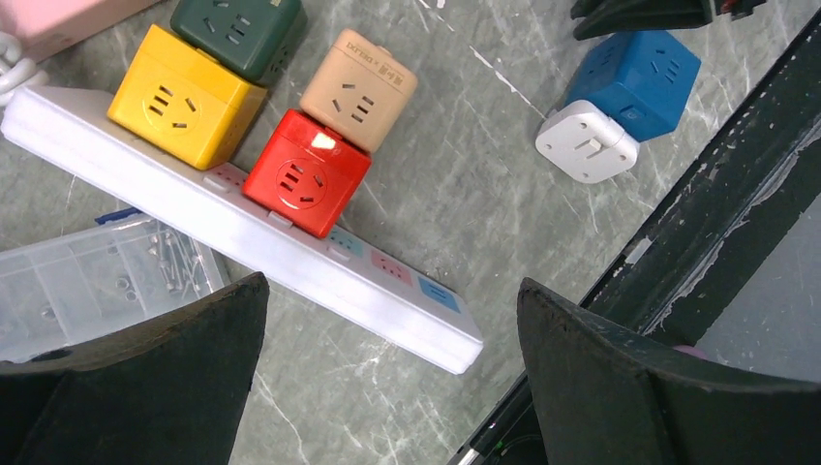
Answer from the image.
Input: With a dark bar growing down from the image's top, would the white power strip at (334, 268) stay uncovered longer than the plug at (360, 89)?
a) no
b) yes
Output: b
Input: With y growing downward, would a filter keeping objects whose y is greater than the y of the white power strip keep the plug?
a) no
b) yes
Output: a
